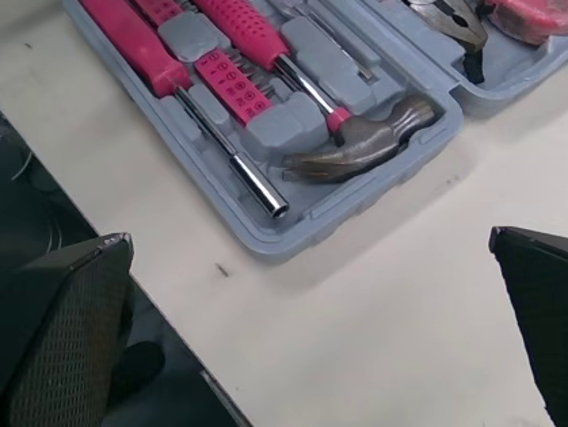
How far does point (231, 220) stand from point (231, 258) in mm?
18

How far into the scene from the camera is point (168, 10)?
290 mm

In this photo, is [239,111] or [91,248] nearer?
[91,248]

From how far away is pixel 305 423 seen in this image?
21.0 centimetres

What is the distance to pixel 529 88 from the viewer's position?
28.4 cm

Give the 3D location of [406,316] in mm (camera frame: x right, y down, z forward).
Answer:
(52, 44, 229)

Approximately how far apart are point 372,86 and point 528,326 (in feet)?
0.64

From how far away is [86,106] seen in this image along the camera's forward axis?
0.926ft

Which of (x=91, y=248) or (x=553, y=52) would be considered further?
(x=553, y=52)

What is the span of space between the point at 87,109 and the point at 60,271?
0.746 ft

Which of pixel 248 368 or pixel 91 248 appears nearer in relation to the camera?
pixel 91 248

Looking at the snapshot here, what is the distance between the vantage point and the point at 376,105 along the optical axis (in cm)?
26.6

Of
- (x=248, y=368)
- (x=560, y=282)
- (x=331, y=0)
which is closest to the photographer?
(x=560, y=282)

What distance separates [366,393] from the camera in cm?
21.5

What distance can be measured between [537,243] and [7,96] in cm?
28.4

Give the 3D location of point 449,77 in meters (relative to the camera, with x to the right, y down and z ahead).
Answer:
(0.082, -0.067, 0.267)

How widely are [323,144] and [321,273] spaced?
65mm

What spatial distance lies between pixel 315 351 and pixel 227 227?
0.226 ft

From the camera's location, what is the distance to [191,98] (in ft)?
0.87

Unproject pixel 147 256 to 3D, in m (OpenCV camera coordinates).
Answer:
(-0.062, 0.020, 0.242)

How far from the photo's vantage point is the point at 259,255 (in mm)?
232

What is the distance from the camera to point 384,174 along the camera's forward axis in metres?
0.24

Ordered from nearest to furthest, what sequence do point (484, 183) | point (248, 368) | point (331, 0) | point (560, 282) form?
point (560, 282) → point (248, 368) → point (484, 183) → point (331, 0)
